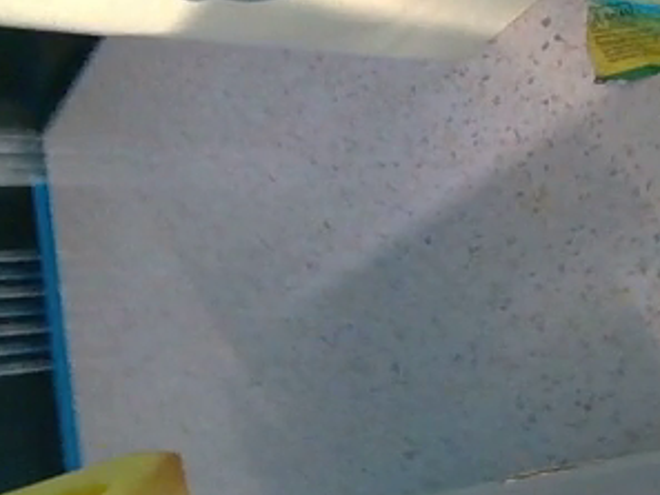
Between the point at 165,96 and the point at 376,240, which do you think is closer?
the point at 376,240

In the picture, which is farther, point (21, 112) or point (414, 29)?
point (21, 112)

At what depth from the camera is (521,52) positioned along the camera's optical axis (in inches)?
12.88

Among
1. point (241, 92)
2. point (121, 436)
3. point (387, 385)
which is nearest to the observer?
point (387, 385)

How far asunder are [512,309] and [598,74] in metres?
0.099

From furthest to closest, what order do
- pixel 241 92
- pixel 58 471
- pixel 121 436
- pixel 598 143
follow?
1. pixel 58 471
2. pixel 121 436
3. pixel 241 92
4. pixel 598 143

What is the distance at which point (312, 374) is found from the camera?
1.518ft

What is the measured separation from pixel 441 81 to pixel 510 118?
0.149 ft

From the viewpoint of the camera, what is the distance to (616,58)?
282 millimetres

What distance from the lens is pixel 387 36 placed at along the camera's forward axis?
32.0 centimetres

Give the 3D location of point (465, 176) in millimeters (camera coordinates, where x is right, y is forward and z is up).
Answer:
(57, 358, 30)

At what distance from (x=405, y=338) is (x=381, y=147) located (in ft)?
0.291

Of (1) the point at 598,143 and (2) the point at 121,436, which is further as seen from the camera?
(2) the point at 121,436

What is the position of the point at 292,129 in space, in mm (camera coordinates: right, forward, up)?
(-20, 474, 64)

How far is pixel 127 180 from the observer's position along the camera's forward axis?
2.228 ft

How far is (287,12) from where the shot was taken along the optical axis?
0.941 feet

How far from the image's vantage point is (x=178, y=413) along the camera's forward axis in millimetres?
605

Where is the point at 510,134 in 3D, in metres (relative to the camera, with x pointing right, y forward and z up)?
(0.071, 0.335, 0.045)

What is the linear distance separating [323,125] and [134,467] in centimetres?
36.8

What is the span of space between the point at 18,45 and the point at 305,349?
43.1 cm

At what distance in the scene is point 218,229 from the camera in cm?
54.9

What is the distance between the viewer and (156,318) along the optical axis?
0.636m

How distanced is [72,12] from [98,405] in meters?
0.528
